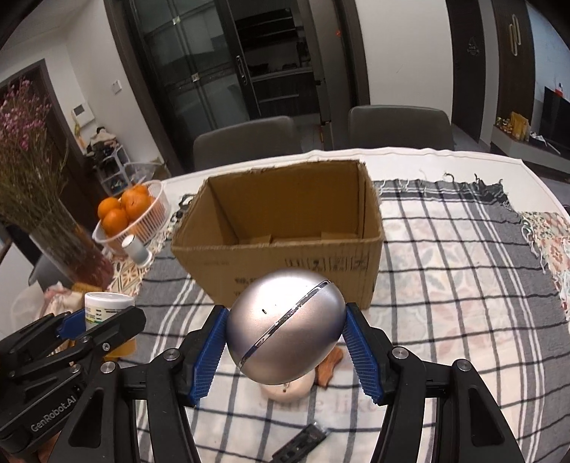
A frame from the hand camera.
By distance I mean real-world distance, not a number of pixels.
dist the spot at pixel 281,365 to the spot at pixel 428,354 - 24.9 centimeters
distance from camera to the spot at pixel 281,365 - 8.9 centimeters
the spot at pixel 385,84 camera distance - 108.5 centimeters
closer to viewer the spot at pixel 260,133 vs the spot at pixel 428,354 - the spot at pixel 428,354
